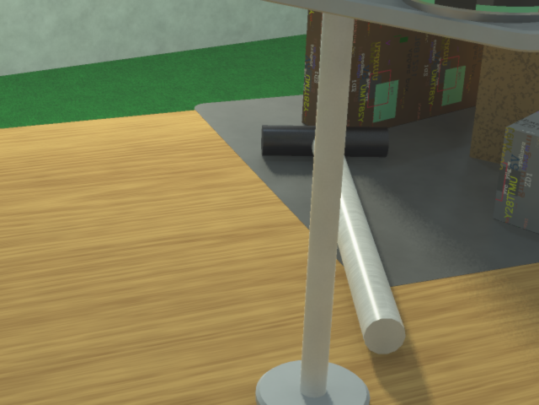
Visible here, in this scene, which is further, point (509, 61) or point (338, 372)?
point (509, 61)

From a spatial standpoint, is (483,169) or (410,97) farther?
(410,97)

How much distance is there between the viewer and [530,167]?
74.1 cm

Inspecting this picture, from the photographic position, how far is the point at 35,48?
3464 millimetres

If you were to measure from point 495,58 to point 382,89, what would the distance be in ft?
0.392

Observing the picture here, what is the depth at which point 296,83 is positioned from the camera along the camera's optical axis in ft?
11.409

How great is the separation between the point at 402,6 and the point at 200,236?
365mm

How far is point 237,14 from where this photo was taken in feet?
12.732

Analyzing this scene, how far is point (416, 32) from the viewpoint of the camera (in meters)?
0.933

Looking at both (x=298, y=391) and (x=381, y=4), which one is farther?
(x=298, y=391)

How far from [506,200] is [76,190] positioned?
1.106 ft

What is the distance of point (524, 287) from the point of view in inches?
26.65

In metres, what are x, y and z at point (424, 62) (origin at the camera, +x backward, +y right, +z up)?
(-0.955, 0.149, 0.134)

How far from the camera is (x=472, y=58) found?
0.997m

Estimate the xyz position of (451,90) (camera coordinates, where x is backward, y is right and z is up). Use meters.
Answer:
(-0.995, 0.182, 0.111)

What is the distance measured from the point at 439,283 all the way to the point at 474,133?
247 mm

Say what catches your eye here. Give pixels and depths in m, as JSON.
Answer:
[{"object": "hammer", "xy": [352, 230], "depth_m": 0.689}]

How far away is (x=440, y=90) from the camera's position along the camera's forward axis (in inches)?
38.72
